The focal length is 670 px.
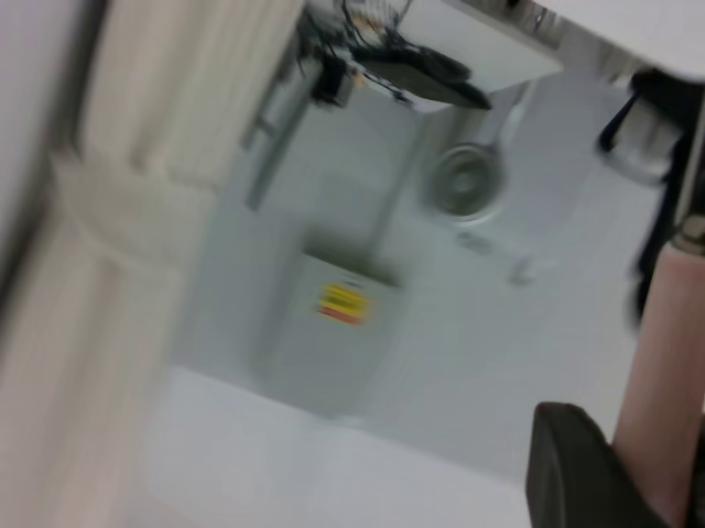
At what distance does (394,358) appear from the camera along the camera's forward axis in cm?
408.6

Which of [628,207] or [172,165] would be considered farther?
[628,207]

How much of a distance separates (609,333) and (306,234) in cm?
183.7

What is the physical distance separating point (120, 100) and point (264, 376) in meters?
3.708

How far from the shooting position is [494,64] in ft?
4.961

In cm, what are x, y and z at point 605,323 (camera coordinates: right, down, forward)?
(139.5, 29.4, 364.1)

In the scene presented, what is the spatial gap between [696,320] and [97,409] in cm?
91.4

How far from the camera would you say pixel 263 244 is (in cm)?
417.7

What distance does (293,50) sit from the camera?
8.289ft

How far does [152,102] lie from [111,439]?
1.525ft

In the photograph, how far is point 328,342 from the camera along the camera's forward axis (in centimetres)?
431.5

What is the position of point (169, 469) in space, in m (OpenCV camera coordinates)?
(-1.031, 1.163, 3.922)

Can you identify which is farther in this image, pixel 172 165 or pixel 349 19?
pixel 349 19

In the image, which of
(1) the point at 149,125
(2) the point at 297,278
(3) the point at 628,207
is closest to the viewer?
(1) the point at 149,125

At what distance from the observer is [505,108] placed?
3.260 meters

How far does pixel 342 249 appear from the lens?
4214 mm

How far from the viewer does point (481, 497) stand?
12.302 ft

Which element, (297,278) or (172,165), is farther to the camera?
(297,278)

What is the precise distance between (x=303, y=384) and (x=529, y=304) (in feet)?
5.011

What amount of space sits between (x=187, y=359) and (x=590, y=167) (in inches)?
105.50

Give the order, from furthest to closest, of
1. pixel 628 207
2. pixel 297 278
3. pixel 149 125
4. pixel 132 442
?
pixel 297 278 > pixel 628 207 > pixel 132 442 > pixel 149 125

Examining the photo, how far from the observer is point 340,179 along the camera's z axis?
4049 millimetres

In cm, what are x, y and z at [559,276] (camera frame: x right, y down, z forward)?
(117.5, 3.9, 372.5)
